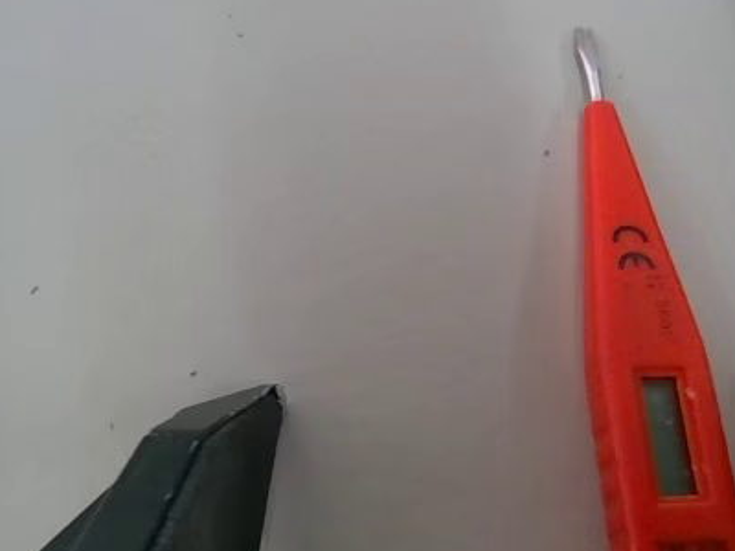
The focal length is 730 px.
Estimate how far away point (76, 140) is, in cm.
11.7
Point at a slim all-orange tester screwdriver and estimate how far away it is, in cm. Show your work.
Location: (660, 449)
Opposite edges: (592, 423), (715, 401)
Size in pixels = √((715 - 592)² + (423 - 401)²) = 125 px
True size ≈ 1.7 cm
Distance = focal length × true size / size in pixels = 730 × 1.7 / 125 = 9.9 cm
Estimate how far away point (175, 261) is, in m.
0.111
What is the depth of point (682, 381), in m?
0.099
